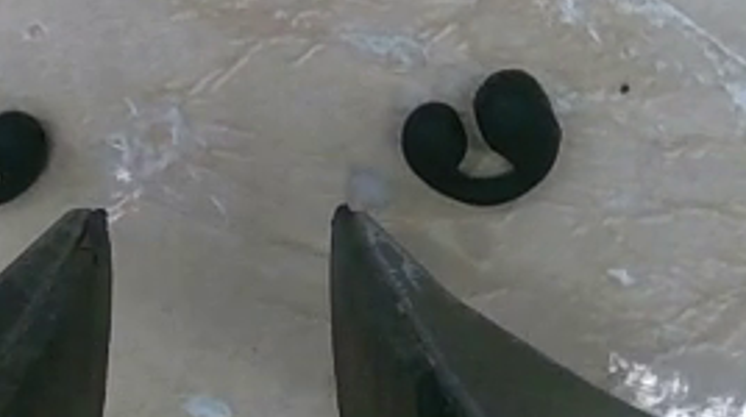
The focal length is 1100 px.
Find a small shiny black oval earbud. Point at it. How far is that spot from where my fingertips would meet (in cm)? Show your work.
Where the fingertips would meet: at (217, 235), depth ≈ 14.9 cm
Small shiny black oval earbud: at (519, 126), depth ≈ 18.6 cm
Forward = object depth - fingertip depth = 18.6 - 14.9 = 3.7 cm
Right of the fingertips ≈ 5.1 cm
Down from the fingertips ≈ -1.4 cm
Straight-line distance = √(forward² + right² + down²) = √(3.7² + 5.1² + (-1.4)²) = 6.5 cm
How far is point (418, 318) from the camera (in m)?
0.10
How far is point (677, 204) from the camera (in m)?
0.19
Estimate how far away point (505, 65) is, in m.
0.20
